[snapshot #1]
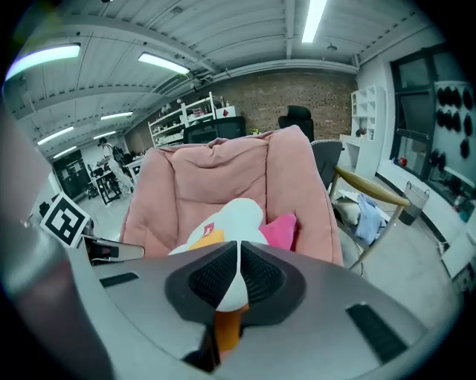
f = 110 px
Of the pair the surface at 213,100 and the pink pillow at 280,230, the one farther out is the surface at 213,100.
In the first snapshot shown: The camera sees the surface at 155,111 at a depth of 3454 mm.
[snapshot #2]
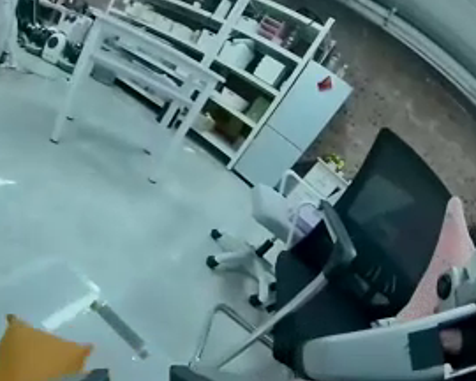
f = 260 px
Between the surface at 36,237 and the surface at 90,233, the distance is 242 mm.
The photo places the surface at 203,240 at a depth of 1531 mm.
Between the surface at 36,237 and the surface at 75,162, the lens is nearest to the surface at 36,237.
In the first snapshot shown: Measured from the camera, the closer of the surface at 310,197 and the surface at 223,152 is the surface at 310,197.
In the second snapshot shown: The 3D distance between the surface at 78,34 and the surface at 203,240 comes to 4133 mm.
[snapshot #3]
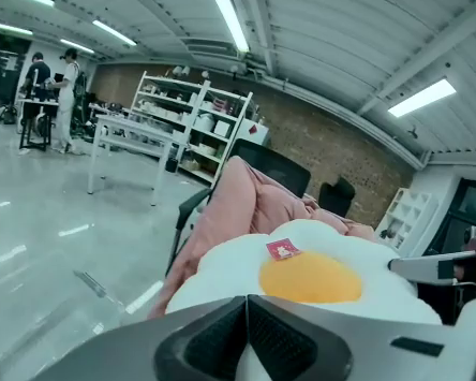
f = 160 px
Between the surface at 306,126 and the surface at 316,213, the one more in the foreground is the surface at 316,213.
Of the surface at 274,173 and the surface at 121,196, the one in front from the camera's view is the surface at 274,173.
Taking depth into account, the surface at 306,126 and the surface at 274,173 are 2853 mm apart.
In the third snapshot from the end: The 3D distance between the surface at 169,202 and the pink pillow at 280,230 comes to 384 mm.
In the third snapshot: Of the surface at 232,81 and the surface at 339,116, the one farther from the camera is the surface at 232,81.
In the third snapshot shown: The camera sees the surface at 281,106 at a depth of 3264 mm.
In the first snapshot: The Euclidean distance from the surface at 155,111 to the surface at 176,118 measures 1719 mm.
